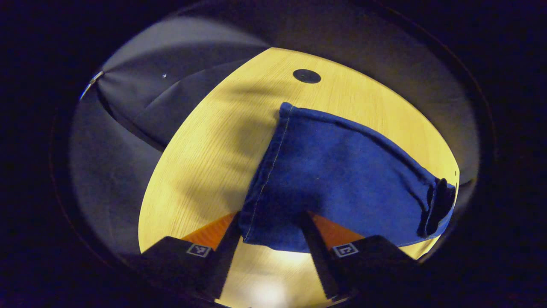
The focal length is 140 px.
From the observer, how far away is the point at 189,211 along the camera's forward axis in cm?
13.7

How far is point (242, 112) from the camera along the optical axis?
18.2cm

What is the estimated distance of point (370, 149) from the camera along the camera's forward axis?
0.155 metres

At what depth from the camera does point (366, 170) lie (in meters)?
0.148

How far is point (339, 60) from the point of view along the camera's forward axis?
0.231 m

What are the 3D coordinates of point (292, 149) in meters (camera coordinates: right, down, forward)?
(0.023, -0.010, 0.160)

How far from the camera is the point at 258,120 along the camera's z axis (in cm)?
17.9

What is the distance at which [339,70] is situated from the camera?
8.93 inches

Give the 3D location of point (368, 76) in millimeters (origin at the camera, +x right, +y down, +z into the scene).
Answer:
(247, -233, 227)

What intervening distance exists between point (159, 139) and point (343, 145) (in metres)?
0.513

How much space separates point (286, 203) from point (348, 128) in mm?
136

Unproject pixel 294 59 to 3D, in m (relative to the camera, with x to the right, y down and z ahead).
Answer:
(0.049, -0.254, 0.236)

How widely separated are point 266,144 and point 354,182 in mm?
123

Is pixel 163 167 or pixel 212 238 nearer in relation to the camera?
pixel 212 238

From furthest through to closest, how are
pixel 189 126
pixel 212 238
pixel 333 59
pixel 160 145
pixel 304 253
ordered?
pixel 160 145 → pixel 333 59 → pixel 189 126 → pixel 304 253 → pixel 212 238

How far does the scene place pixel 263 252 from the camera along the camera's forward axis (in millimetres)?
122

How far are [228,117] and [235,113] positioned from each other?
0.013m

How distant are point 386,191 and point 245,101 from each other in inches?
10.10

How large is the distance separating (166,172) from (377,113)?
1.222 feet

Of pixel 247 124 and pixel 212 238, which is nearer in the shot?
pixel 212 238

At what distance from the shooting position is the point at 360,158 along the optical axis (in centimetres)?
15.3

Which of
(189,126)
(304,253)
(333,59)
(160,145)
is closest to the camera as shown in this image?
(304,253)

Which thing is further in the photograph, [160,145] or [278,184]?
[160,145]
